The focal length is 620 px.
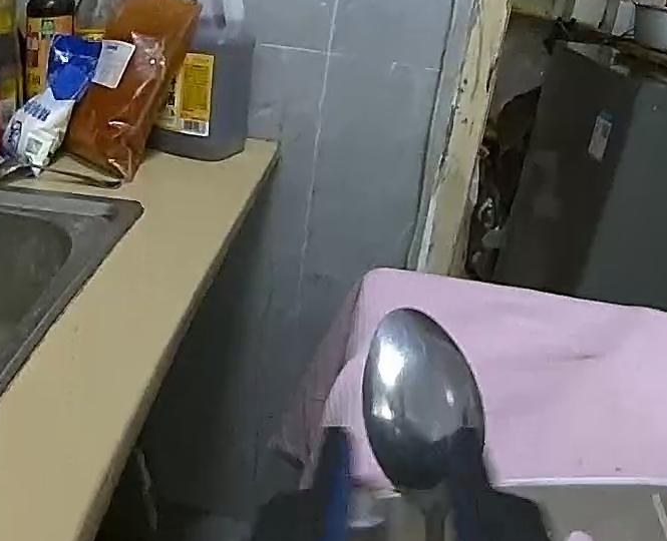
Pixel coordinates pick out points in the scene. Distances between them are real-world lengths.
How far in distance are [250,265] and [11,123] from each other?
0.379 m

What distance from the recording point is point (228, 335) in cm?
91.3

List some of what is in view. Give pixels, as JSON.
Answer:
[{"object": "steel spoon", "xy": [425, 424]}]

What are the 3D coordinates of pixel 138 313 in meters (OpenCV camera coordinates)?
(-0.138, 0.029, 0.421)

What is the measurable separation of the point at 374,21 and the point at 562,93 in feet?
2.825

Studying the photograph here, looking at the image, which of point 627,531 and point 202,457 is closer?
point 627,531

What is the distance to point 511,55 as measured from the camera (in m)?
1.899

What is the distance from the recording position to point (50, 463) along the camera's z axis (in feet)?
0.968

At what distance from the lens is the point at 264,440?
1.014 metres

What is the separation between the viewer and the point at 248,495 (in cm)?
108.2

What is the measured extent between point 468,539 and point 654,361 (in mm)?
435

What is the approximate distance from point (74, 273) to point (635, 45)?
55.11 inches

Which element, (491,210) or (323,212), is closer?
(323,212)

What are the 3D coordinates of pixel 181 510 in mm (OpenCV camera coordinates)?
(-304, 460, 1111)

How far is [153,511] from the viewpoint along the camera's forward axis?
3.504ft

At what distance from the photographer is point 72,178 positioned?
605 millimetres

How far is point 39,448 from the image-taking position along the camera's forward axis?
0.302m

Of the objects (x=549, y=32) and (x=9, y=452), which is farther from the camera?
(x=549, y=32)
